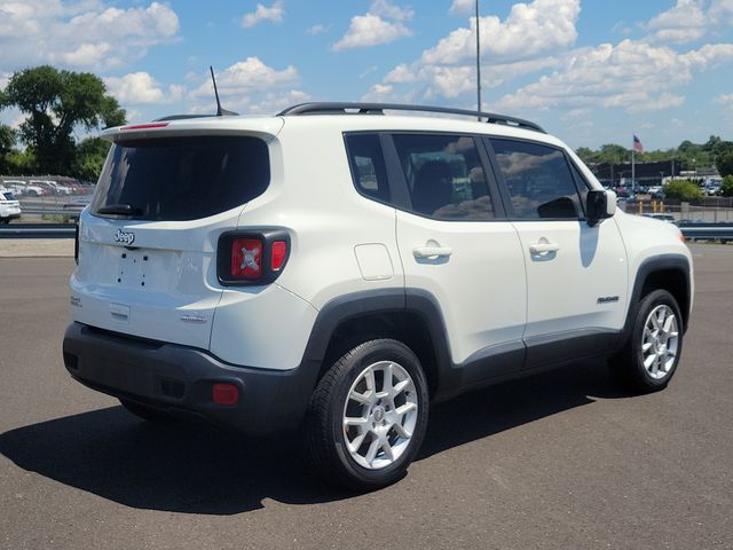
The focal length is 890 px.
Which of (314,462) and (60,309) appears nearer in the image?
(314,462)

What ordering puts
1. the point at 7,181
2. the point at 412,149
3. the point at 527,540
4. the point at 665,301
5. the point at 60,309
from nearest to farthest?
the point at 527,540, the point at 412,149, the point at 665,301, the point at 60,309, the point at 7,181

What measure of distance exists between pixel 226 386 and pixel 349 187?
3.85 feet

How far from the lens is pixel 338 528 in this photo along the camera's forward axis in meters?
4.00

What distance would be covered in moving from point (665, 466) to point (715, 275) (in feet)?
37.7

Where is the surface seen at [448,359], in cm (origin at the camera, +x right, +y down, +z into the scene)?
(44, 45, 479)

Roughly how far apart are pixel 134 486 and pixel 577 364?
4305mm

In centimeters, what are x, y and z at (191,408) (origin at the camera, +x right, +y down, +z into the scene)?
(-81, 62, 410)

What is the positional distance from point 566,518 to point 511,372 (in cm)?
130

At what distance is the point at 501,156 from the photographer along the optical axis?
540cm

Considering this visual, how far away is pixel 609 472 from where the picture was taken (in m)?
4.74

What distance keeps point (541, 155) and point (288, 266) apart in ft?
7.65

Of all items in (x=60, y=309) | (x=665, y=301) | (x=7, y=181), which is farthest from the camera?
(x=7, y=181)

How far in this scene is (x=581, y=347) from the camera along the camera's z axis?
5746mm

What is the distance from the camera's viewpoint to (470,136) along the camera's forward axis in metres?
5.26

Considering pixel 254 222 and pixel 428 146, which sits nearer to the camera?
pixel 254 222

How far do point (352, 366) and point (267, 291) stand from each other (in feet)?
1.92

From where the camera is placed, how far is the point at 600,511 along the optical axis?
4.18 metres

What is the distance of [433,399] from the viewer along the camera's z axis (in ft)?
16.1

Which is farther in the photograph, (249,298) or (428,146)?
(428,146)

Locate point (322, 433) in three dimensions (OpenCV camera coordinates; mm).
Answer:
(-210, 755, 4227)

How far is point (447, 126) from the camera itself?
16.9 feet

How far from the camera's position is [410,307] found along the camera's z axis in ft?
14.8
